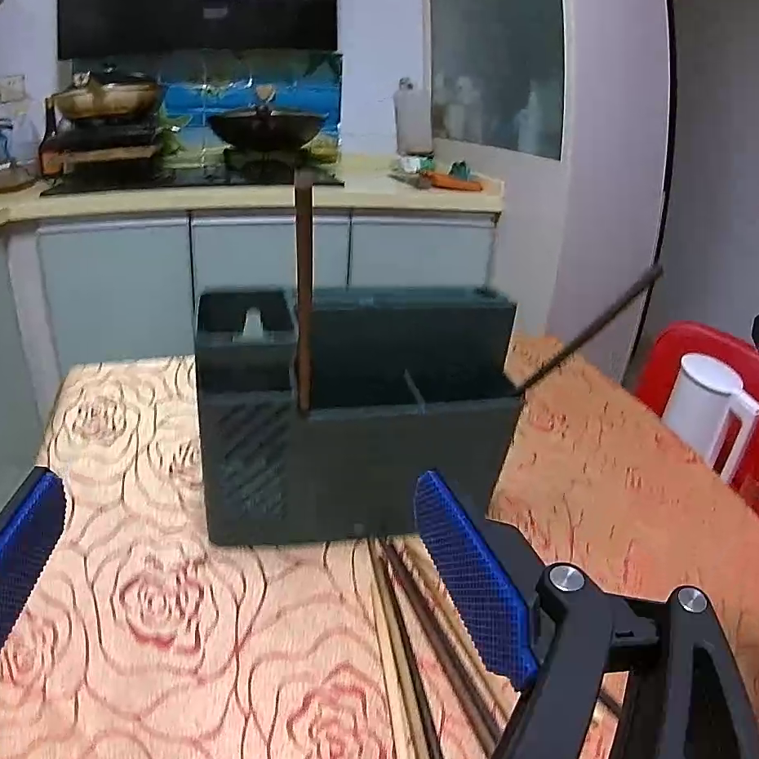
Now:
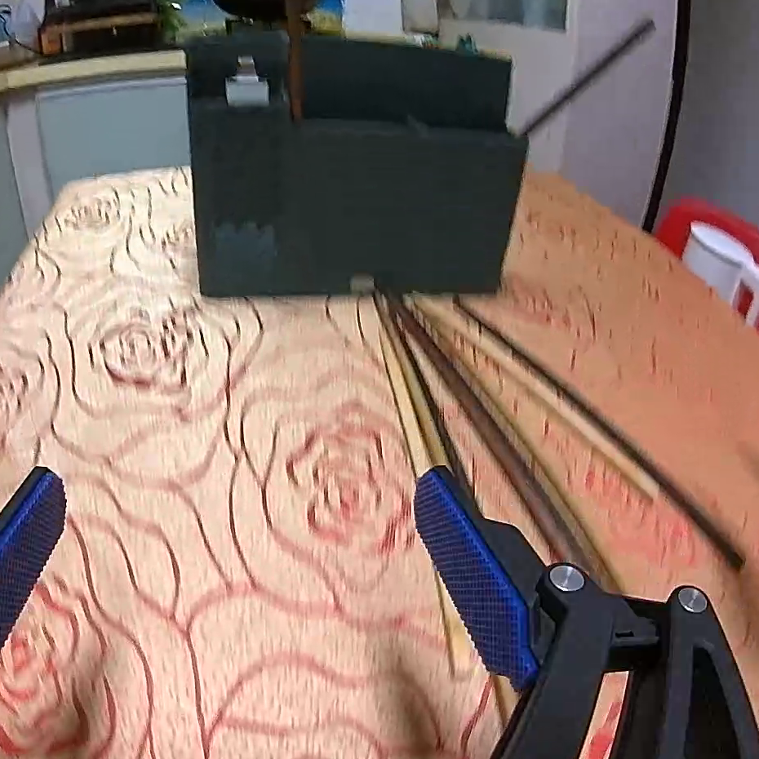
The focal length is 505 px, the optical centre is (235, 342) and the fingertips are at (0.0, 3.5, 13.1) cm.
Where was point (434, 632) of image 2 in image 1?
out of view
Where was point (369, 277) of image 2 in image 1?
[364, 524]
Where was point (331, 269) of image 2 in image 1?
[330, 523]
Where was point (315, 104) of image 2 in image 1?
[322, 371]
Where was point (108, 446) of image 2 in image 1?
[136, 703]
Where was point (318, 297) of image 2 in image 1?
[317, 545]
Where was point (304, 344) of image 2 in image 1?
[303, 600]
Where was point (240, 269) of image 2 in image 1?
[246, 520]
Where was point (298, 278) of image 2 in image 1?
[299, 531]
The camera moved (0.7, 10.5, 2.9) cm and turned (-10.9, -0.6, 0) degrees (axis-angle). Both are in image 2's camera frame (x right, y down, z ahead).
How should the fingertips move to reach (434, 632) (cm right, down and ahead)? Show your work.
In image 1: out of view, so can't triangulate
Estimated depth: about 14.6 cm
Right of the camera: about 7.0 cm
Down from the camera: about 10.2 cm
Offset = (right, down, depth) - fingertips = (7.0, 10.2, 14.6) - (0.0, 3.5, 13.1) = (7.0, 6.7, 1.5) cm
Between the fingers? no
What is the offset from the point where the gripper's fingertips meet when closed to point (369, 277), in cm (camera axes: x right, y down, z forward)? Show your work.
In image 1: (364, 524)
Lens distortion: too large to triangulate
Estimated depth: about 31.2 cm
Right of the camera: about 8.5 cm
Down from the camera: about -4.2 cm
Offset = (right, down, depth) - fingertips = (8.5, -4.2, 31.2) - (0.0, 3.5, 13.1) = (8.5, -7.7, 18.1) cm
Between the fingers? no
